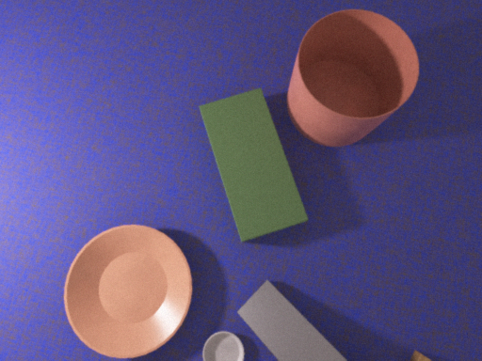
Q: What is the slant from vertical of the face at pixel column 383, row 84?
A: 2 deg
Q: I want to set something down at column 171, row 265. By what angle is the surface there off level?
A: 31 deg
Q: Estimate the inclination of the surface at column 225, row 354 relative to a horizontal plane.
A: 0 deg
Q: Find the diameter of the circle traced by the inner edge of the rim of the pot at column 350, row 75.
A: 13.5 cm
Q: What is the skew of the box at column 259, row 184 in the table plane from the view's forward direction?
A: 17 deg
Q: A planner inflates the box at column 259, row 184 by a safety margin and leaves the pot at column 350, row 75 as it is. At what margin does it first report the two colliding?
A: 3.1 cm
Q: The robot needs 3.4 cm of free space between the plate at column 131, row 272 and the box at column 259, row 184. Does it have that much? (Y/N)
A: Y
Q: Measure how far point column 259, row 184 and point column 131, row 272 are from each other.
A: 20.1 cm
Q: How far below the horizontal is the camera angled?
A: 78 deg
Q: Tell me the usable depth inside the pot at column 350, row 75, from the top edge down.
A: 10.2 cm
